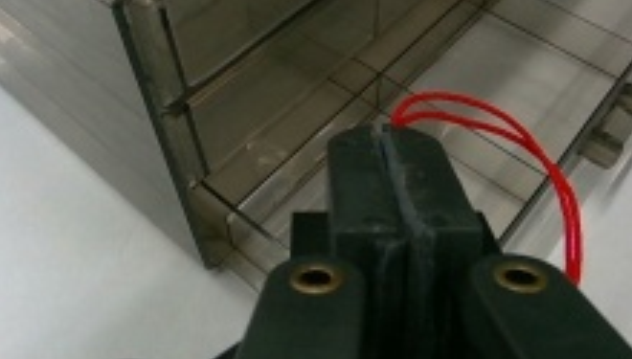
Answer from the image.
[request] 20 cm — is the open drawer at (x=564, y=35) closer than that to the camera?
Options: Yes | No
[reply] No
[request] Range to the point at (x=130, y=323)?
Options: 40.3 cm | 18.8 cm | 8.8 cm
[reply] 18.8 cm
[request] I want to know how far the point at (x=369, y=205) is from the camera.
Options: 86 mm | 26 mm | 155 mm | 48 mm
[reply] 86 mm
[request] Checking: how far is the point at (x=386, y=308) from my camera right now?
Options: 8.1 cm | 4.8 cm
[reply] 8.1 cm
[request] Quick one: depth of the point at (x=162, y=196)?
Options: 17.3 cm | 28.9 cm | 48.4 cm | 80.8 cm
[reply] 17.3 cm
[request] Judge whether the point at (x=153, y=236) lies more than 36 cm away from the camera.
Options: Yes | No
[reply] No
